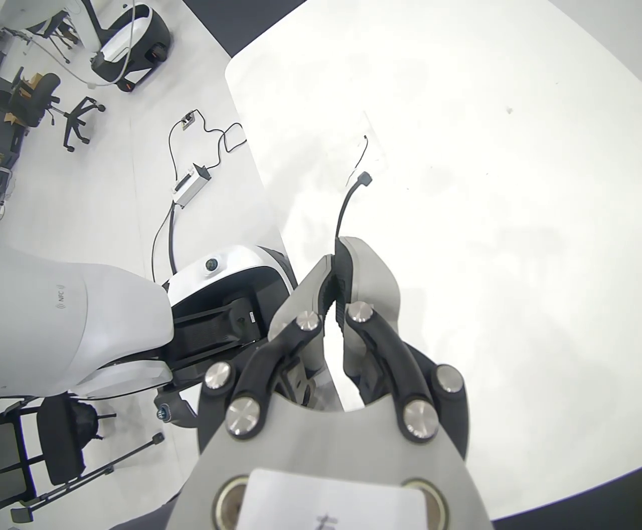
### Does the table seen at column 476, row 200 appear closer to the camera than the power brick seen at column 192, row 183 in this picture?
a) Yes
b) No
a) Yes

### Can you tell how far the surface at column 164, row 223 is from the camera?
a) 0.61 meters
b) 0.98 meters
c) 1.60 meters
d) 0.37 meters
c) 1.60 meters

### Q: distance between the surface at column 255, row 187 and the table seen at column 476, row 200?
a) 1.28 meters
b) 0.89 meters
a) 1.28 meters

### Find the distance between the surface at column 176, row 215 and the power brick seen at column 192, row 183.
a) 0.16 meters
b) 0.25 meters
c) 0.10 meters
d) 0.40 meters
b) 0.25 meters

### I need the depth offset of the surface at column 103, row 414 relative to the surface at column 556, row 195, please.
a) 0.60 meters
b) 1.21 meters
b) 1.21 meters

